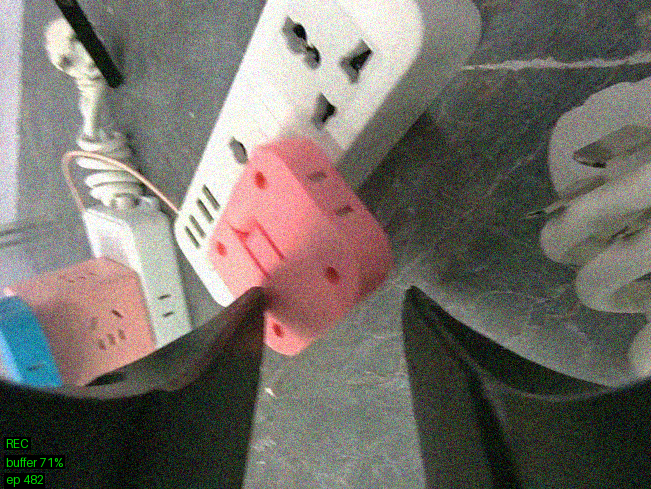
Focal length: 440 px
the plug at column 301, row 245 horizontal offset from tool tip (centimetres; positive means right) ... -0.9
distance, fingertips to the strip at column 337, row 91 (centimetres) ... 6.6
